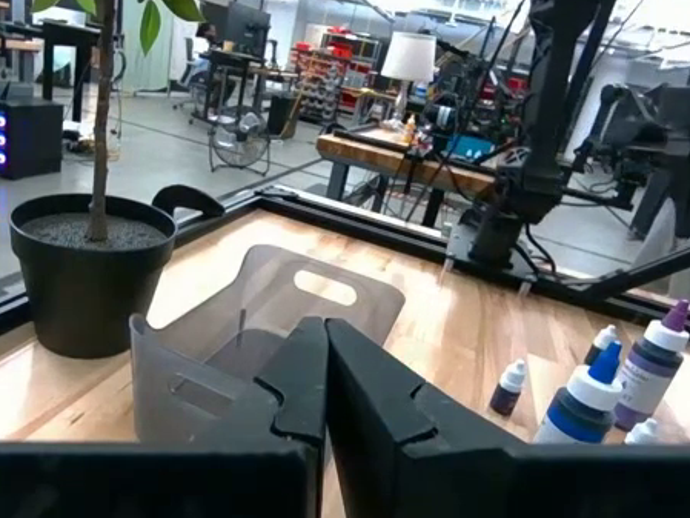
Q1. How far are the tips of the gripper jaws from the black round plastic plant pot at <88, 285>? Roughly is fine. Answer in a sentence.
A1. The straight-line distance between the gripper tips and the black round plastic plant pot is 11 inches.

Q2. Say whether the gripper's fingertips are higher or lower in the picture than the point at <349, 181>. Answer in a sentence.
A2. The gripper's fingertips are lower in the picture.

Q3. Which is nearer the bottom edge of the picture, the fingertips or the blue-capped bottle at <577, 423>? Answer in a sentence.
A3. The blue-capped bottle at <577, 423> is closer to the bottom edge than the fingertips.

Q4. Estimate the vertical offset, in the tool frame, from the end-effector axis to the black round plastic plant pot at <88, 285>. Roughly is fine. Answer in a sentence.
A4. For the arm to point straight at the black round plastic plant pot at <88, 285>, its up/down shift in the gripper's frame is 3 inches down.

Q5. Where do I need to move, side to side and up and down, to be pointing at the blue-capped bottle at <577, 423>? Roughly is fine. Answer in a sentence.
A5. Lining the jaws up with the blue-capped bottle at <577, 423> requires a translation of 7 inches right and 6 inches down.

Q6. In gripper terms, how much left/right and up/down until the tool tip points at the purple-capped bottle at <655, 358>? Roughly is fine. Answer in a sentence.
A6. Aiming the tool tip at the purple-capped bottle at <655, 358> without moving forward requires 12 inches right and 6 inches down.

